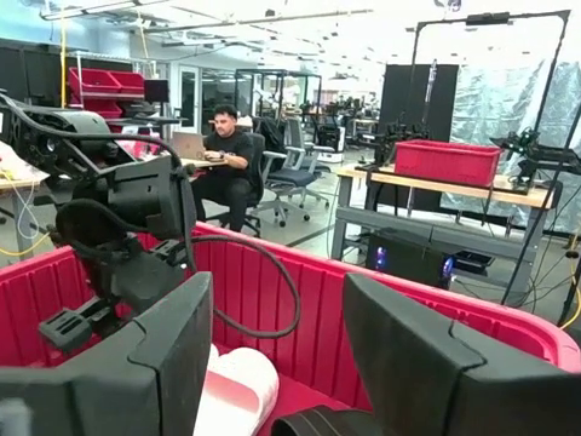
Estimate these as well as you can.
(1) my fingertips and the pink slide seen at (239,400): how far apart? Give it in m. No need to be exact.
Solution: 0.43 m.
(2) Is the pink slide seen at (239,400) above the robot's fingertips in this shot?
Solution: No.
